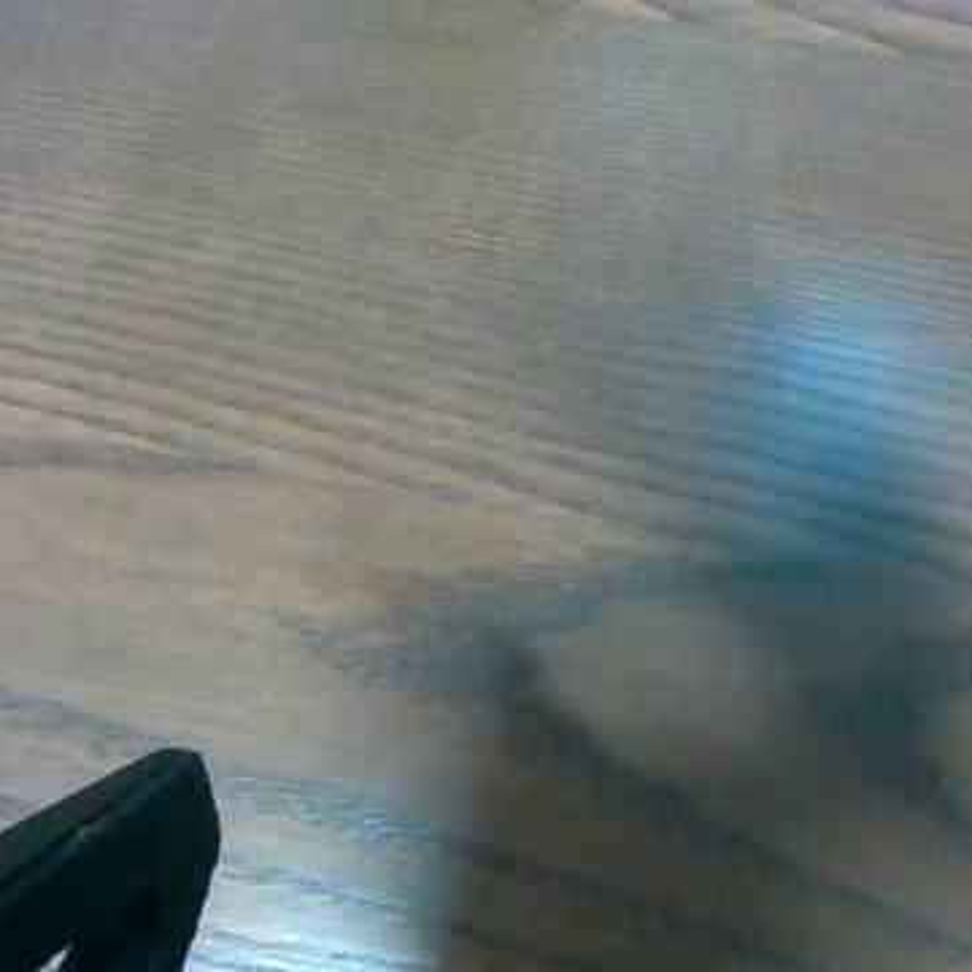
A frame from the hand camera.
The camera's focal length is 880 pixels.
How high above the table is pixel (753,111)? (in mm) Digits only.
0

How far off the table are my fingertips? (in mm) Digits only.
96

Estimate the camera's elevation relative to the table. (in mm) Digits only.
196

